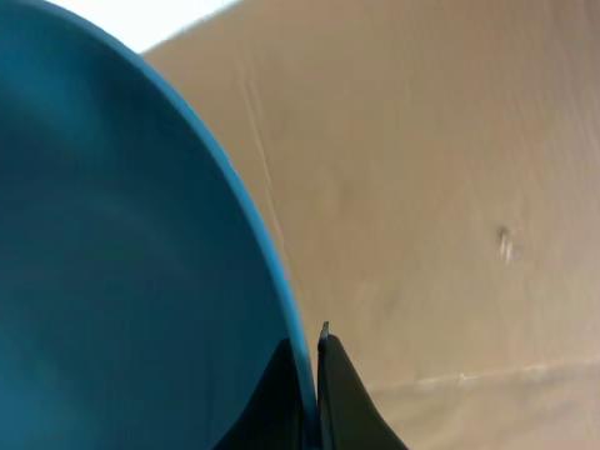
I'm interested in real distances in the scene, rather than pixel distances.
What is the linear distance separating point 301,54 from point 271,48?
0.032 meters

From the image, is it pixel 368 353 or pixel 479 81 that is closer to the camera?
pixel 479 81

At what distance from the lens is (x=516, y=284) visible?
0.337 meters

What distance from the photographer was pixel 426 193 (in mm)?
353

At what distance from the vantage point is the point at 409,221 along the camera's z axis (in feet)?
1.184

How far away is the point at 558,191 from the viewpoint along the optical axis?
31.9cm

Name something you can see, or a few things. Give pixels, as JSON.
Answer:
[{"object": "dark-blue bowl-plate", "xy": [66, 250]}]

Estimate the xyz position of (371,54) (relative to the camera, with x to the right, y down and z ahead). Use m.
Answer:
(0.064, -0.152, 0.359)

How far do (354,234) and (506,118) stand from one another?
6.29 inches

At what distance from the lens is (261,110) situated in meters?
0.400

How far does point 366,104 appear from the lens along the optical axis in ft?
1.193

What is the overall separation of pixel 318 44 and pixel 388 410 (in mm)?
351

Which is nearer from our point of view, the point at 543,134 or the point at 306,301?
the point at 543,134

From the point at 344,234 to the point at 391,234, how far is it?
0.145 feet

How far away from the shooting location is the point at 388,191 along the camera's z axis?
365 millimetres

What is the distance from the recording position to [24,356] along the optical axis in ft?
0.458

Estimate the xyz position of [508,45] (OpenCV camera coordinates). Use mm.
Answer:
(166, -143, 320)

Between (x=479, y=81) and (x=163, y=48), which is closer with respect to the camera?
(x=479, y=81)
